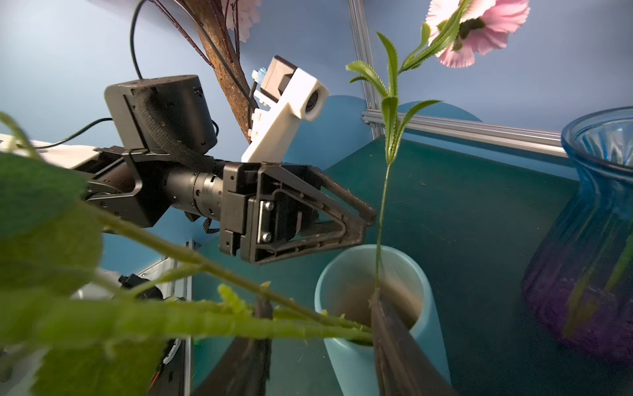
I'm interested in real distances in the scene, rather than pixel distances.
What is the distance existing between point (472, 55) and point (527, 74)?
35.6 centimetres

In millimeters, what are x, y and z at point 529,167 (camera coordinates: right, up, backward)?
(465, 42, -481)

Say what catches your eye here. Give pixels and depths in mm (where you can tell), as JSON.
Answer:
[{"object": "pink carnation", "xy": [479, 27], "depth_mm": 183}, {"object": "thick blue-flower stems", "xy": [205, 321]}, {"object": "pale blue vase", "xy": [349, 367]}]

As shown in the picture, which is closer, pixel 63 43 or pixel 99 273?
pixel 99 273

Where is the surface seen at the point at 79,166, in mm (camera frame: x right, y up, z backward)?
(-231, 19, -215)

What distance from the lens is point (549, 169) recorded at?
45.0 centimetres

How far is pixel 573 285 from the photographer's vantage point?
22.9 cm

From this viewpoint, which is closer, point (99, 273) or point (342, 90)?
point (99, 273)

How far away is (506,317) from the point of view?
0.963 feet

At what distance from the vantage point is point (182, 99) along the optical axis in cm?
18.2

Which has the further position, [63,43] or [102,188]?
[63,43]

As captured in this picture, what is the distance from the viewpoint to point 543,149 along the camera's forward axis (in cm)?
42.5

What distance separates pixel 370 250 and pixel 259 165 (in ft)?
0.350

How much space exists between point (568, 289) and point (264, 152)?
0.342 meters

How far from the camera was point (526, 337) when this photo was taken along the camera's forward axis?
27.1 cm

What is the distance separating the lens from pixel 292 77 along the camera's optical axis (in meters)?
0.177

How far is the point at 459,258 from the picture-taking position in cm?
37.9

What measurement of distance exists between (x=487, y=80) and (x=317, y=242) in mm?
561
